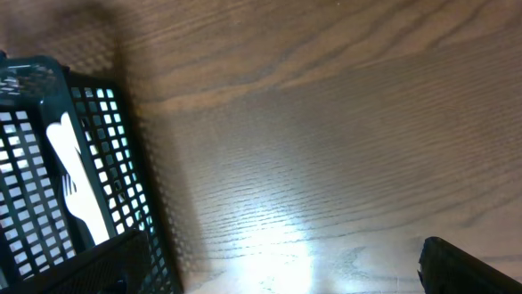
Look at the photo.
Would a move to the left bring the gripper in line with the fork at <84, 209>? -> yep
Which side would I find the basket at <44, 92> on relative to my fingers, left or right? Tell me briefly. -> Left for the basket.
The fork at <84, 209> — depth? Answer in a sentence. -> It's 324 mm away.
